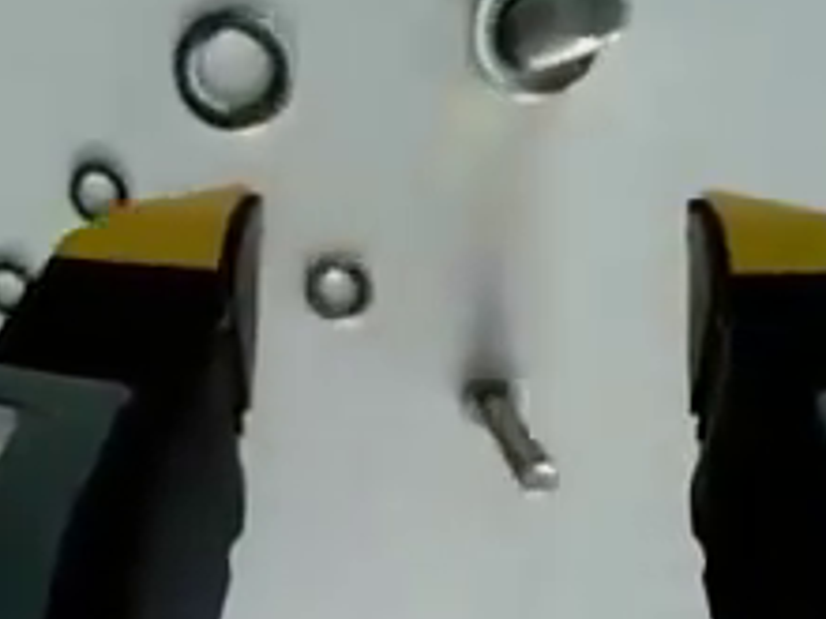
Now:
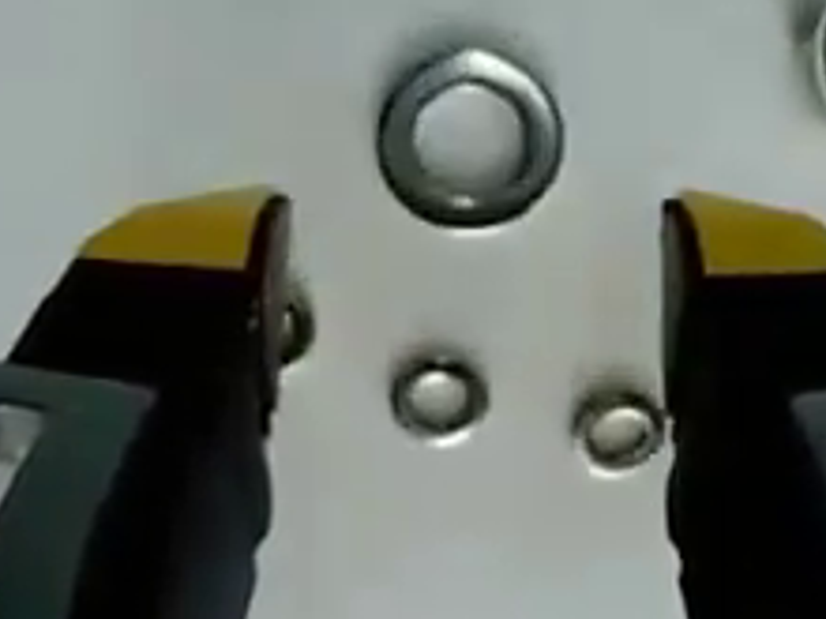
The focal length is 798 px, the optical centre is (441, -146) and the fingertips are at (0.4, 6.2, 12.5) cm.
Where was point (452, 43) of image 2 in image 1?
[227, 1]
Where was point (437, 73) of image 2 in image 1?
[216, 22]
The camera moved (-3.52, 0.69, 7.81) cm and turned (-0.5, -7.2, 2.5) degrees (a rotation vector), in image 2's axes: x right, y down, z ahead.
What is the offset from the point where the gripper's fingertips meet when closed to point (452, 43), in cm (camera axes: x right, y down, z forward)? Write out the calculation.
Same point in image 1: (227, 1)
Lens distortion: too large to triangulate
Depth by eye ~ 15.6 cm
Right of the camera = (x - centre x) * depth / focal length = (452 - 441) * 15.6 / 798 = 0.2 cm
Down from the camera = (y - centre y) * depth / focal length = (43 - (-146)) * 15.6 / 798 = 3.7 cm
From the fingertips = (right, down, depth) - fingertips = (0.2, 3.7, 15.6) - (0.4, 6.2, 12.5) = (-0.2, -2.5, 3.1) cm
Between the fingers? no
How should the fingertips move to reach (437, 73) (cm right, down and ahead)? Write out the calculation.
Same point in image 1: (216, 22)
Lens distortion: too large to triangulate
Depth by eye ~ 15.3 cm
Right of the camera = (x - centre x) * depth / focal length = (437 - 441) * 15.3 / 798 = -0.1 cm
Down from the camera = (y - centre y) * depth / focal length = (73 - (-146)) * 15.3 / 798 = 4.2 cm
From the fingertips = (right, down, depth) - fingertips = (-0.1, 4.2, 15.3) - (0.4, 6.2, 12.5) = (-0.5, -2.0, 2.8) cm
Between the fingers? no
